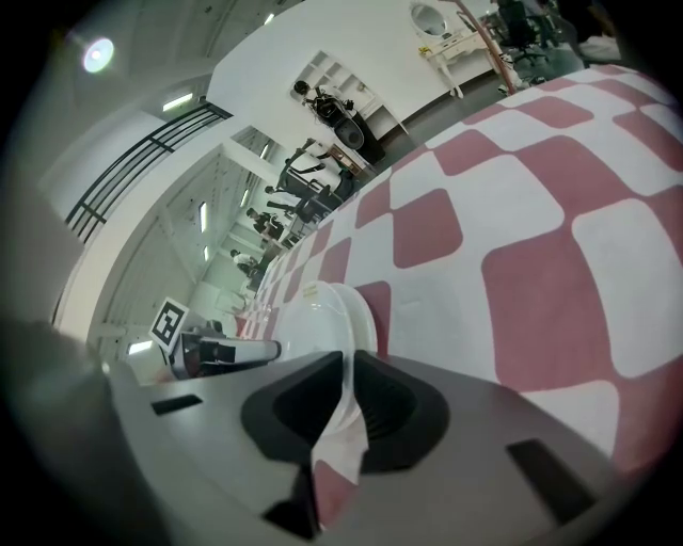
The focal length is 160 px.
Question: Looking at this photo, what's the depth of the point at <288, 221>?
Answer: 286 cm.

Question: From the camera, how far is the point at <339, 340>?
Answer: 13 cm.

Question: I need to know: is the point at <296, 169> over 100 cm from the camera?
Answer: Yep.

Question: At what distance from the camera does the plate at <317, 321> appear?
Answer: 16 cm.

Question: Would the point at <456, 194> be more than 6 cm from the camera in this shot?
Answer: Yep.

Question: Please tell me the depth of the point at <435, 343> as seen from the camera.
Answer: 9 cm.

